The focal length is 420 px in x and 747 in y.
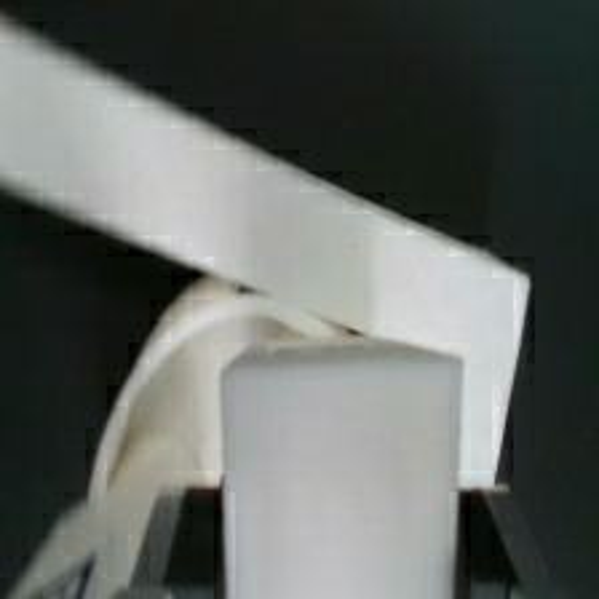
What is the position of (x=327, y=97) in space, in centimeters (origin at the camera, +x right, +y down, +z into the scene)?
(0.8, -3.8, 14.5)

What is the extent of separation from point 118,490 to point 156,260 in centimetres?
4.5

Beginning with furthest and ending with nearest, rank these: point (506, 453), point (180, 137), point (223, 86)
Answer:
point (506, 453) > point (223, 86) > point (180, 137)

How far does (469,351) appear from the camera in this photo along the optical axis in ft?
0.422

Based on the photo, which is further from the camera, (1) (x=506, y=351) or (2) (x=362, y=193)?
(2) (x=362, y=193)

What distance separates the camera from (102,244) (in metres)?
0.145

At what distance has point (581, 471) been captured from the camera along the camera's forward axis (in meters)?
0.171

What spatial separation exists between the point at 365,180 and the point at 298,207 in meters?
0.039

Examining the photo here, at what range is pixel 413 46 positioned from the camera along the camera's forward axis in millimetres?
145

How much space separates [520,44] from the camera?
0.148 m

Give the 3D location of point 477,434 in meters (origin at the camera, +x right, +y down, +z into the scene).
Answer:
(0.054, 0.024, 0.132)

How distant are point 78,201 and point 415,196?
0.108 metres

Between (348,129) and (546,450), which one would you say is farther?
(546,450)

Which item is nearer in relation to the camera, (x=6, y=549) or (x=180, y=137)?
(x=180, y=137)

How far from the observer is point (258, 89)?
0.469 ft

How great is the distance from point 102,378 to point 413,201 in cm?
11.6

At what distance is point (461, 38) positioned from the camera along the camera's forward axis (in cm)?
14.6

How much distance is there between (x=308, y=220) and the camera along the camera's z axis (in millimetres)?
120

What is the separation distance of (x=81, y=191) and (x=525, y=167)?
146 mm

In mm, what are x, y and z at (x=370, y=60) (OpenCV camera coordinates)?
(23, -45, 145)

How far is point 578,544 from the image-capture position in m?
0.174

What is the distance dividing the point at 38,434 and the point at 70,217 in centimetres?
4.6

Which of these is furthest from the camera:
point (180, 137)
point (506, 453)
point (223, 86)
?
point (506, 453)
